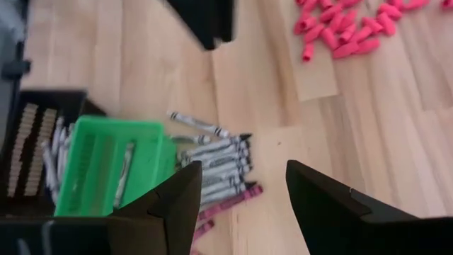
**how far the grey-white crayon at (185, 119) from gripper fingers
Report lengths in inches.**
about 7.2 inches

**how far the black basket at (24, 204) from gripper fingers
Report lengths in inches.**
about 13.0 inches

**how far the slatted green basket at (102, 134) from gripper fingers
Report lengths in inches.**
about 9.4 inches

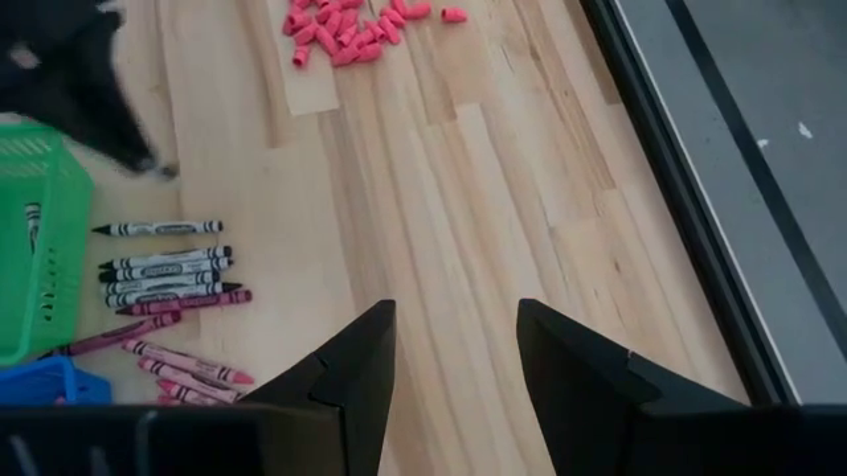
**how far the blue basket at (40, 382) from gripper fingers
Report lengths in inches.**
about 11.1 inches

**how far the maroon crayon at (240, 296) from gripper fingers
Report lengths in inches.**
about 9.6 inches

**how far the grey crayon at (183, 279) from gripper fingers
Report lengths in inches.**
about 10.6 inches

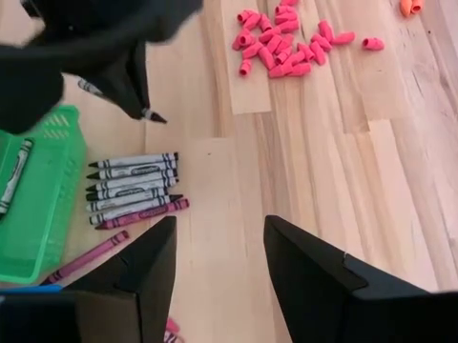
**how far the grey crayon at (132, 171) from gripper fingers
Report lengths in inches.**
about 8.3 inches

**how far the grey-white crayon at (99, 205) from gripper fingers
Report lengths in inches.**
about 8.5 inches

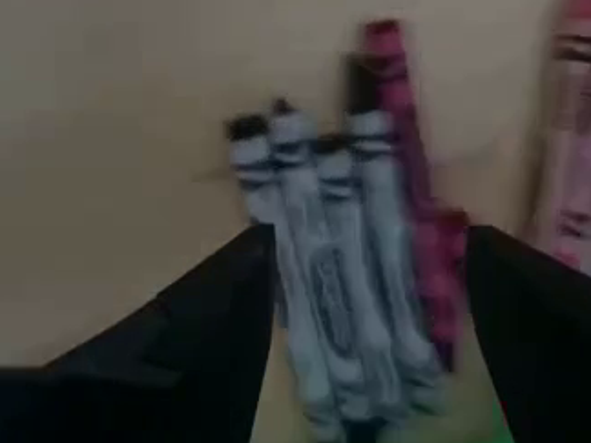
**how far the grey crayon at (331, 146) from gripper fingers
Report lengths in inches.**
about 1.4 inches

